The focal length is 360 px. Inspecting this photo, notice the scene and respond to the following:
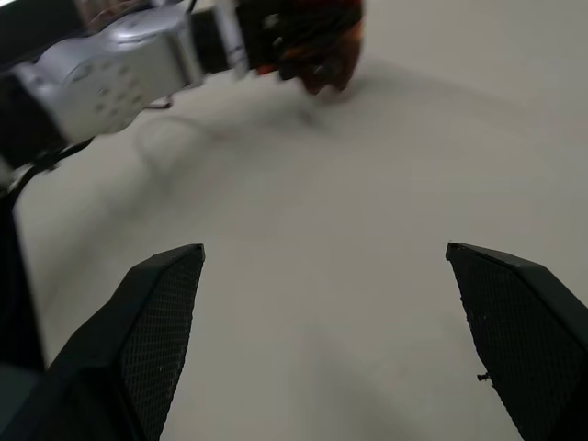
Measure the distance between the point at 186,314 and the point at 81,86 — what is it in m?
0.238

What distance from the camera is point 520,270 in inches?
2.90

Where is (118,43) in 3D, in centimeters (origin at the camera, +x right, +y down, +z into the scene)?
(-12.5, -13.0, 26.5)

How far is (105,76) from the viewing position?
260mm

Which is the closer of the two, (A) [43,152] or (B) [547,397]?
(B) [547,397]

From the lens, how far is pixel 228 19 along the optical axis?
11.01 inches

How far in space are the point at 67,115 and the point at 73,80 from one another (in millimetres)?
25

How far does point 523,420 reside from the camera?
0.070 meters

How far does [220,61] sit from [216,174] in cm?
9.7

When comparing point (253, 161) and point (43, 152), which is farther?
point (253, 161)

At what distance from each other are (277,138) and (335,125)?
56 mm

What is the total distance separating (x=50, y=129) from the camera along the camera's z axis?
0.256 metres

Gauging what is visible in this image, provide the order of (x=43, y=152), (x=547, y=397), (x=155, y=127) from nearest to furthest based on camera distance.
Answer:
(x=547, y=397) < (x=43, y=152) < (x=155, y=127)

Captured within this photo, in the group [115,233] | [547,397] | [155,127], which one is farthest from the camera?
[155,127]

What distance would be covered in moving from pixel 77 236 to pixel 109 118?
0.396 ft

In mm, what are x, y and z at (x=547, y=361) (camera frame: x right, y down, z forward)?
(46, 25, 64)

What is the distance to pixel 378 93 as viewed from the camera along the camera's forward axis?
34.8 cm

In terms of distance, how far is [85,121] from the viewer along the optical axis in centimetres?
26.8

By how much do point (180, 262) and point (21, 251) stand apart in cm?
33.8

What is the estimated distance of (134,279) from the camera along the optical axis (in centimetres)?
7.3

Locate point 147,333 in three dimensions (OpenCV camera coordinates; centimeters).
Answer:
(-2.6, 2.1, 6.5)

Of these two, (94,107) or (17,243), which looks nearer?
(94,107)

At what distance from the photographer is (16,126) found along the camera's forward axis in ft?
0.804
